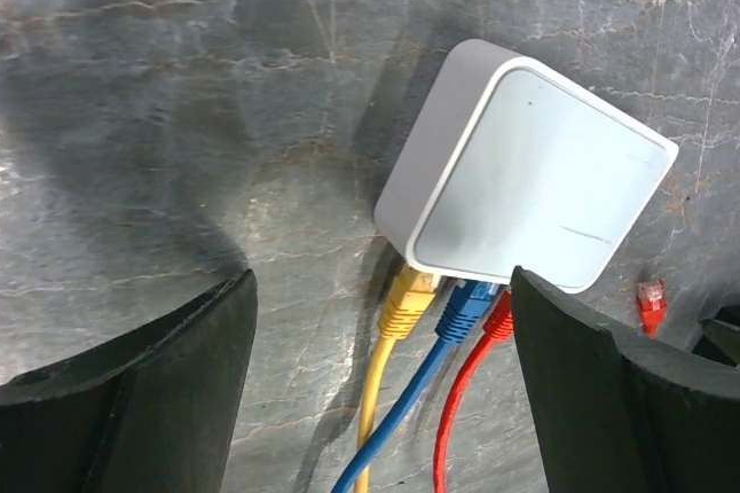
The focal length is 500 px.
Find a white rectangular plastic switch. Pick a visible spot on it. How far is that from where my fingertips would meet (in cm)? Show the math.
Where the fingertips would meet: at (383, 281), depth ≈ 14.9 cm
White rectangular plastic switch: at (529, 172), depth ≈ 15.4 cm
Forward = object depth - fingertip depth = 15.4 - 14.9 = 0.5 cm
Right of the fingertips ≈ 4.5 cm
Down from the fingertips ≈ -3.3 cm
Straight-line distance = sqrt(forward^2 + right^2 + down^2) = sqrt(0.5^2 + 4.5^2 + (-3.3)^2) = 5.6 cm
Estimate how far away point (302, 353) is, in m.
0.180
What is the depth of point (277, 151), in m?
0.136
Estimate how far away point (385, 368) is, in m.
0.206
